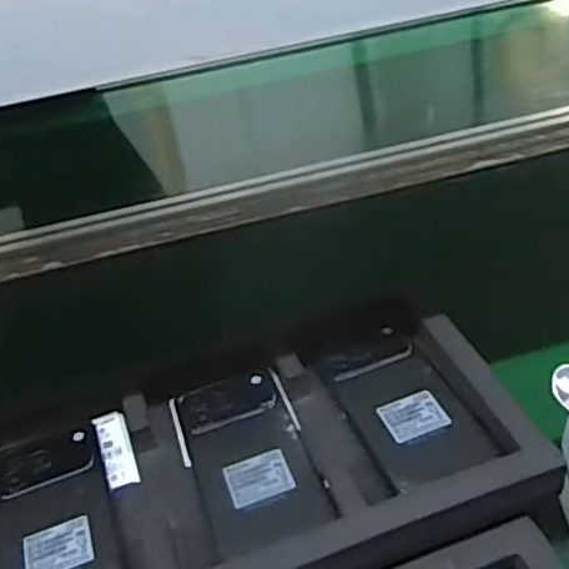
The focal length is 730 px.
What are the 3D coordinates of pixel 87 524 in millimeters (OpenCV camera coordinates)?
(-125, 153, 465)

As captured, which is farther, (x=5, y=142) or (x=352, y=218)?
(x=5, y=142)

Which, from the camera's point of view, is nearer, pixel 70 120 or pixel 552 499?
pixel 552 499

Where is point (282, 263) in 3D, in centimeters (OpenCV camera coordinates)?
(-0.2, -2.5, 89.4)

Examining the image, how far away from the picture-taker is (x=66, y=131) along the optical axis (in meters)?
1.279

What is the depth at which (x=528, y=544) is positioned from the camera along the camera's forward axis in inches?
17.29

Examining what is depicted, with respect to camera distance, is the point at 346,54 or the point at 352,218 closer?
the point at 352,218

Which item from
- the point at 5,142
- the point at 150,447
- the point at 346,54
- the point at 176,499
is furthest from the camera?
the point at 346,54

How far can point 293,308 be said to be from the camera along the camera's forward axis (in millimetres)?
898

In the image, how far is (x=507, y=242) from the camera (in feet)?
2.890

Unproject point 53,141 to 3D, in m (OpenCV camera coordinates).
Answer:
(-0.401, -0.247, 1.279)

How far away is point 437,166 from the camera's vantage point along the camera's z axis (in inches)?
36.25

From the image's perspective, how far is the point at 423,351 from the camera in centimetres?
54.2

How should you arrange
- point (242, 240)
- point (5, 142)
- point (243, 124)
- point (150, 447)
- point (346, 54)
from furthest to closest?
1. point (346, 54)
2. point (243, 124)
3. point (5, 142)
4. point (242, 240)
5. point (150, 447)

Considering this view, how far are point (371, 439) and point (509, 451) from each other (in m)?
0.090

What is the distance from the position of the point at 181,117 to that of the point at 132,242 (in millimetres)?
1488

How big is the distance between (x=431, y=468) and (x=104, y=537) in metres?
0.210

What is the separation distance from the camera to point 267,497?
1.507 feet

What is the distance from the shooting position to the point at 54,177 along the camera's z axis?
1.299 meters

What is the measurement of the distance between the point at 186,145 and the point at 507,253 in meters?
1.634

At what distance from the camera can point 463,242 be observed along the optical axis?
0.876 metres

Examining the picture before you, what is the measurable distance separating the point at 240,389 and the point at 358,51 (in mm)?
2356

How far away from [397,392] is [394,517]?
114mm
